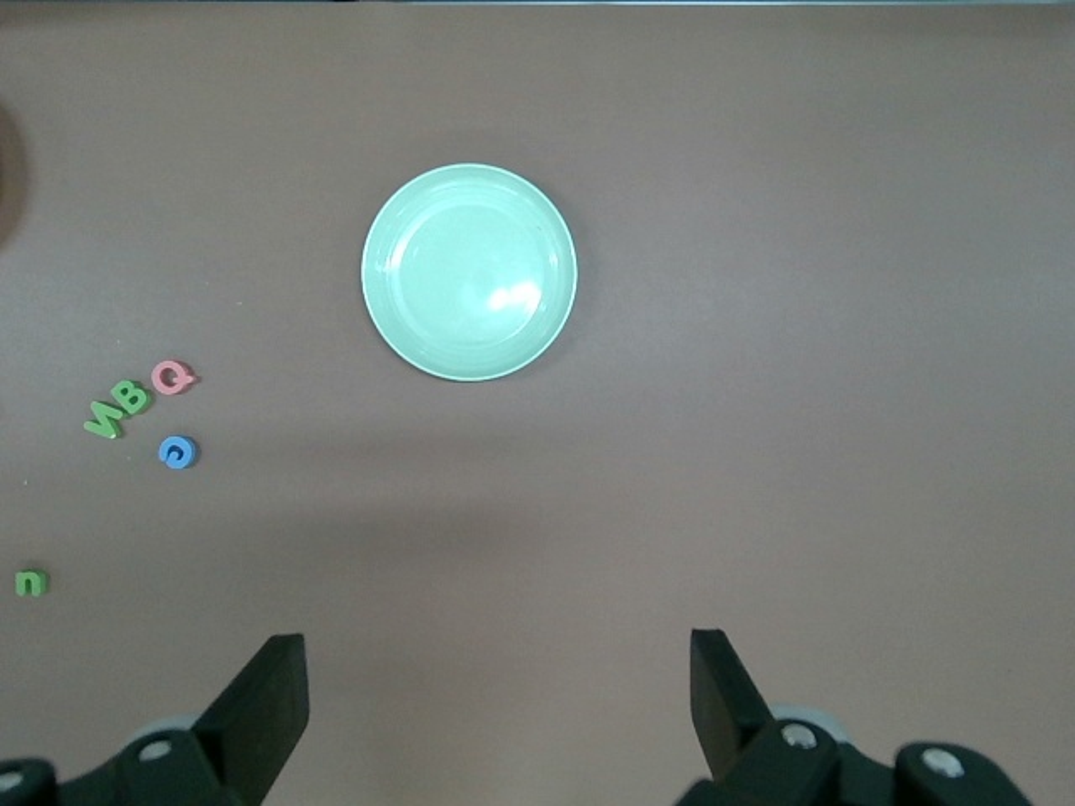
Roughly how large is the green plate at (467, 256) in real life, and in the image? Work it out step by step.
True size ≈ 19.8 cm
Edges: (468, 165), (468, 380)
Apparent size = 380 − 165 = 215 px
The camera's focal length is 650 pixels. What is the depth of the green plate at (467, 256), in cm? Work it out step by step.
Depth = focal length × true size ÷ apparent size = 650 × 19.8 ÷ 215 = 59.9 cm
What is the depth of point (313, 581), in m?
0.639
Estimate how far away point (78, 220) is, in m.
0.616
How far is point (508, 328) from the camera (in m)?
0.618
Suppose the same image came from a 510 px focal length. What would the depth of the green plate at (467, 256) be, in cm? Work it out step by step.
Depth = focal length × true size ÷ apparent size = 510 × 19.8 ÷ 215 = 47.0 cm
